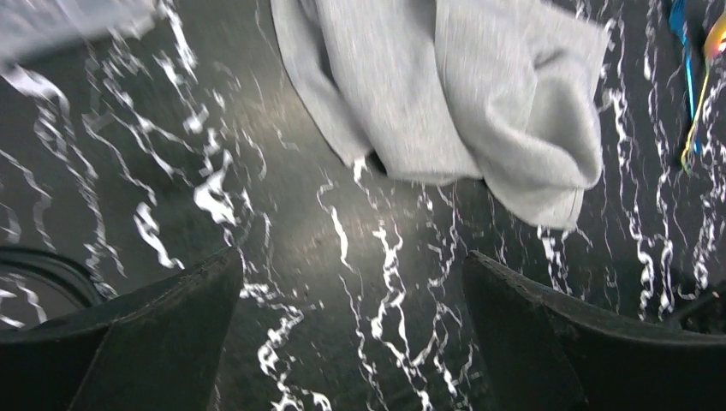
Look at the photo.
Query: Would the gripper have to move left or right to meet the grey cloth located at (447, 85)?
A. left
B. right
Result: B. right
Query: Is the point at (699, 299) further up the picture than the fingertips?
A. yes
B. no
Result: B. no
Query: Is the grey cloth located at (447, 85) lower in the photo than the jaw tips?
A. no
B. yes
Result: A. no
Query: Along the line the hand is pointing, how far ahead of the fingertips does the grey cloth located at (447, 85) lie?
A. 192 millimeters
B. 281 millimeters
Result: A. 192 millimeters
